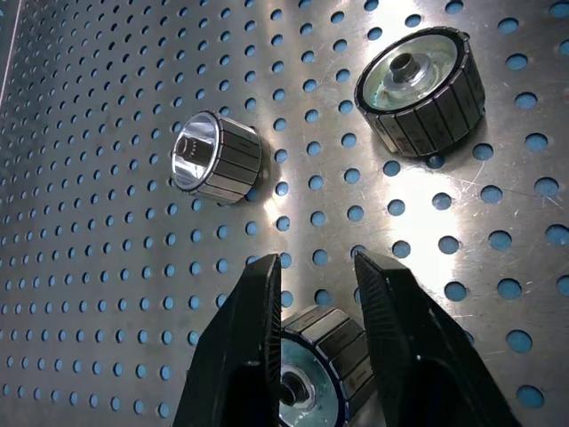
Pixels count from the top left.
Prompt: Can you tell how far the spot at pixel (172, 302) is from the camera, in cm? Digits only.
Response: 17.0

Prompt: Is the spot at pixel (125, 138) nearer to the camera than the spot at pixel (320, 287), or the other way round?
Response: spot at pixel (320, 287)

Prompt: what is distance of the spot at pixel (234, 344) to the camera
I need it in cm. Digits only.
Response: 6.6

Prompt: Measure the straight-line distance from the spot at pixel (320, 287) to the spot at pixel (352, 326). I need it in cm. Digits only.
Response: 2.0

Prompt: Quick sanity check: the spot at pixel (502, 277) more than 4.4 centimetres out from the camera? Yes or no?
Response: Yes.

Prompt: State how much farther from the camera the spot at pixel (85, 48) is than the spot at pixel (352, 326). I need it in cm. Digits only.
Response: 13.4

